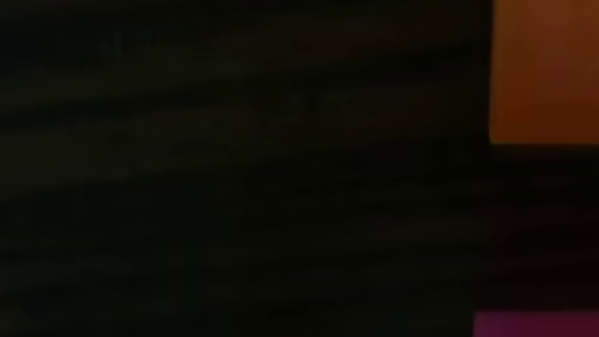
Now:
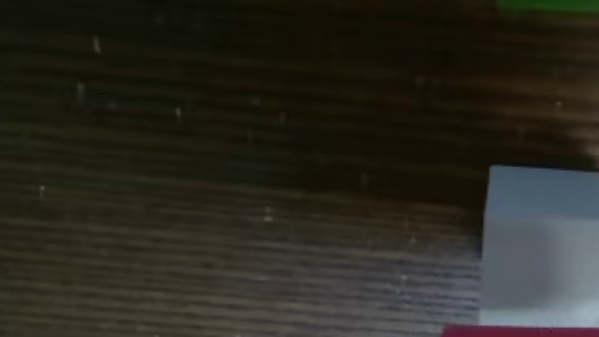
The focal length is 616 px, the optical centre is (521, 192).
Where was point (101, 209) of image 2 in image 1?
out of view
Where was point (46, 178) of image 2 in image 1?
out of view
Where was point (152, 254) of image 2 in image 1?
out of view
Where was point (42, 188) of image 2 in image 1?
out of view
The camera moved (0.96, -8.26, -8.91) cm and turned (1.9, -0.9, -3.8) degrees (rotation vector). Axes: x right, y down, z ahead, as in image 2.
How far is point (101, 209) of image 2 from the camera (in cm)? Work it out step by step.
Match in image 1: out of view, so can't triangulate
Estimated depth ≈ 13.9 cm
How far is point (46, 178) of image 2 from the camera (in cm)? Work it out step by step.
Match in image 1: out of view, so can't triangulate
Estimated depth ≈ 13.7 cm
